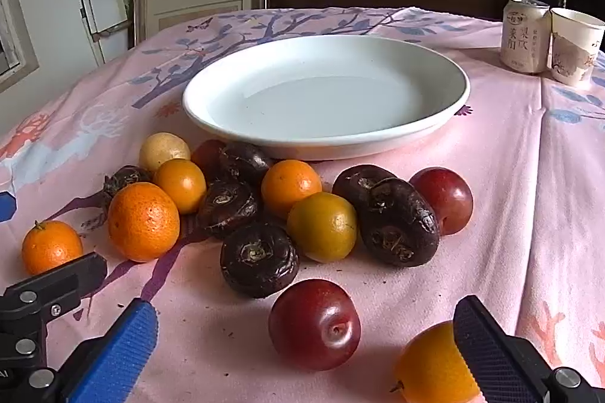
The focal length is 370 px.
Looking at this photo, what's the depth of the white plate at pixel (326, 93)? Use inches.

13.9 in.

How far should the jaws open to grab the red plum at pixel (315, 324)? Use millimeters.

About 37 mm, judging by the image.

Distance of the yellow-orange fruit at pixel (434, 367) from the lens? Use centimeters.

It's 11.8 cm away.

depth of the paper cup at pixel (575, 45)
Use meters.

Approximately 0.313 m.

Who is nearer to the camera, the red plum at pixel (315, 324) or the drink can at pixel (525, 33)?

The red plum is in front.

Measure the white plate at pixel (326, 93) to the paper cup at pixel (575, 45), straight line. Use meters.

About 0.297 m.

